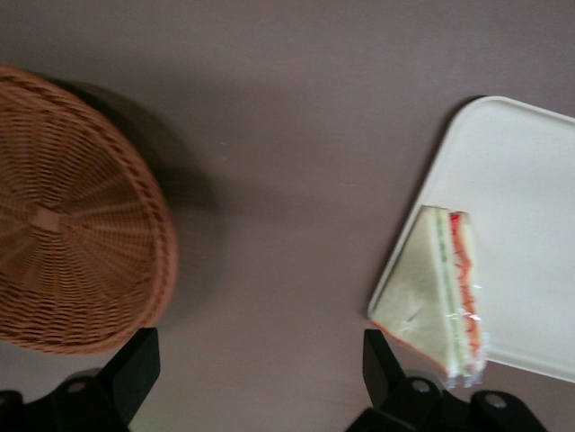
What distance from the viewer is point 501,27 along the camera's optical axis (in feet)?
0.93

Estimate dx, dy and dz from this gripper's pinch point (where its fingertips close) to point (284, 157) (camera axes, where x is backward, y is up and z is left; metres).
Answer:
(-0.173, 0.113, -0.007)

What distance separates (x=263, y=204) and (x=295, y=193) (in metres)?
0.03

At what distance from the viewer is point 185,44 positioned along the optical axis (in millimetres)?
301

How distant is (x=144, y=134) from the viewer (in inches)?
13.14

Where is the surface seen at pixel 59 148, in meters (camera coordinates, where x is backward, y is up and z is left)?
(-0.329, 0.069, 0.219)

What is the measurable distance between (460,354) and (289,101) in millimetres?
256

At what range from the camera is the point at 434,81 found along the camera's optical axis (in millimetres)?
301

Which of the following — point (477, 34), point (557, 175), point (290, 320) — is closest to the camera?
point (477, 34)

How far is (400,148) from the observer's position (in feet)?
1.07

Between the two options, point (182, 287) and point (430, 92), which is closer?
point (430, 92)

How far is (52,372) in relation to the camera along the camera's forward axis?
1.553ft

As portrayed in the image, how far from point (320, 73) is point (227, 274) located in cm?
23.1

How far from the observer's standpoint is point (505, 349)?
408 millimetres

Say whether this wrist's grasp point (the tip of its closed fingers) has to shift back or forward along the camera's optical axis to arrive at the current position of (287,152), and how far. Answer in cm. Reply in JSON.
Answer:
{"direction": "forward", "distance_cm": 17.0}

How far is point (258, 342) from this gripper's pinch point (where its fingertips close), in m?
0.28

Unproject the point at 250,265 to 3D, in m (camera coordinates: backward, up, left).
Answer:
(-0.386, -0.050, 0.044)

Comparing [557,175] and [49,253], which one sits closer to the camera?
[557,175]

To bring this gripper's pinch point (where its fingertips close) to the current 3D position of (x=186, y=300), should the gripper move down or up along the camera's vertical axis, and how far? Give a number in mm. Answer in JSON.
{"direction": "down", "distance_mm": 41}

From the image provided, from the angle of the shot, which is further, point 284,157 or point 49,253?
point 49,253

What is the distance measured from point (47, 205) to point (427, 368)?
0.47 metres

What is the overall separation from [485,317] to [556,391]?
151 millimetres

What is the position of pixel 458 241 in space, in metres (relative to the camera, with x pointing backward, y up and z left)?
(-0.327, -0.020, -0.159)

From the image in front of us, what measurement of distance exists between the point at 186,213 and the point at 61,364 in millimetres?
301

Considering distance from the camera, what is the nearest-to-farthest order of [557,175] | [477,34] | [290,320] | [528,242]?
[477,34] → [557,175] → [528,242] → [290,320]

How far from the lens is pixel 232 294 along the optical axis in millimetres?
403

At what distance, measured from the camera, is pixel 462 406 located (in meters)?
0.10
